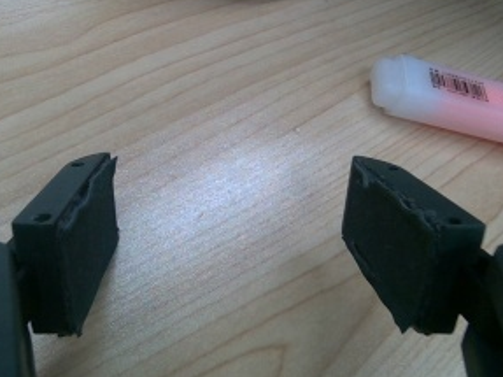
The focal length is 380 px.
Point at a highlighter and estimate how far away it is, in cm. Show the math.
Location: (477, 109)
Opposite edges: (470, 133), (483, 79)
Size in the image = √((483 − 470)² + (133 − 79)²) = 56 px
Real size ≈ 2.2 cm
Depth = focal length × real size / size in the image = 380 × 2.2 / 56 = 14.9 cm
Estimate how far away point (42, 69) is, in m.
0.13
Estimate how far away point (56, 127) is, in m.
0.12
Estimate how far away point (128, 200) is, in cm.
11.2
